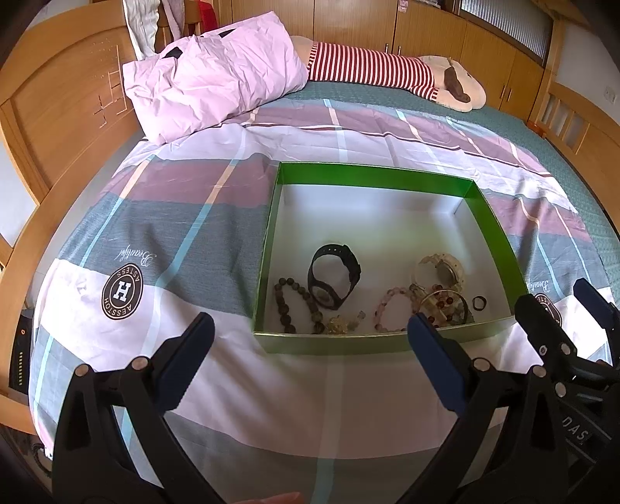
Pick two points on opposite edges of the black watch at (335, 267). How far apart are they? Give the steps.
Real size ≈ 7.0 cm
Edge pixels: (314, 300), (349, 248)
Size in pixels = √((349 − 314)² + (300 − 248)²) = 63 px
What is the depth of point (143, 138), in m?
0.50
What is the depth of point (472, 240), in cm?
28.3
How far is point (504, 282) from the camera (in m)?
0.21
